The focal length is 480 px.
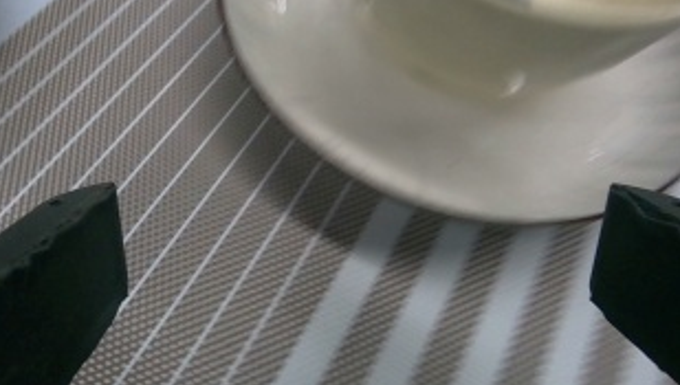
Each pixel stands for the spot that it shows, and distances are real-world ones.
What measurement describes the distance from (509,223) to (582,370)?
56 millimetres

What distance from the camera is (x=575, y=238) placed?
169 millimetres

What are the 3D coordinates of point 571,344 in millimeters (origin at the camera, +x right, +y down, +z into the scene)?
(72, 47, 155)

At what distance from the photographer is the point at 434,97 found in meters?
0.181

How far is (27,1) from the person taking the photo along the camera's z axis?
0.178 metres

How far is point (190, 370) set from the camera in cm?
13.7

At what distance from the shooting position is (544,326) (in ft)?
0.511

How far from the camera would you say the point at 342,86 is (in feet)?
0.595

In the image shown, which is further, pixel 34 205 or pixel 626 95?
pixel 626 95

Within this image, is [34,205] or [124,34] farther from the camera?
[124,34]

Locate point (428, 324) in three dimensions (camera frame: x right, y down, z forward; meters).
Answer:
(0.027, 0.041, 0.151)

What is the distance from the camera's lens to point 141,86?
170 mm

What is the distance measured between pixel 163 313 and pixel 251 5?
0.355 ft

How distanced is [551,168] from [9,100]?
0.628 ft

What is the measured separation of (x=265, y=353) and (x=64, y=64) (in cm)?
12.7

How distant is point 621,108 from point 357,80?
98 millimetres

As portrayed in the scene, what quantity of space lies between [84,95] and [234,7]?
64mm

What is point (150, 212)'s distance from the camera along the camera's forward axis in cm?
15.3

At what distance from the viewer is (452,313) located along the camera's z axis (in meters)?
0.154

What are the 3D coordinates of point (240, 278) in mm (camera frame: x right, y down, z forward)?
(-31, 27, 149)
